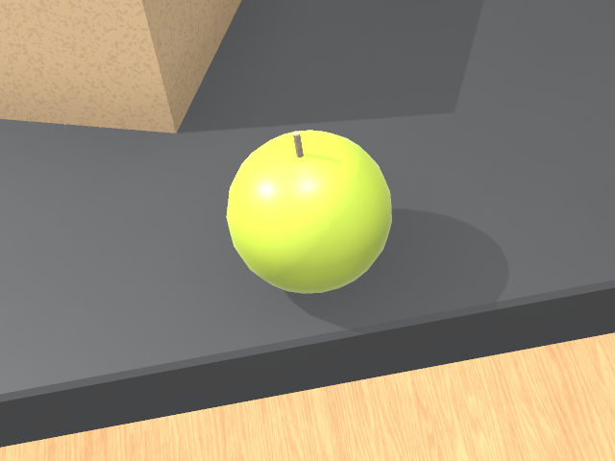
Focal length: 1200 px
(1) Which lies at a shorter distance from the camera: the spot at (221, 448) or the spot at (318, 171)? Answer in JSON.
Solution: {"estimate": "spot at (318, 171)"}
(2) Which lies at a shorter distance from the camera: the spot at (316, 259) or the spot at (381, 156)? Answer in JSON.
Solution: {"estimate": "spot at (316, 259)"}
(3) Which lies at a shorter distance from the camera: the spot at (49, 249) or the spot at (347, 252)? Answer in JSON.
Solution: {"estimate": "spot at (347, 252)"}
(4) Please report the distance between the lens and the spot at (543, 270). In inches, please. Answer in JSON.
Solution: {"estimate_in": 17.5}
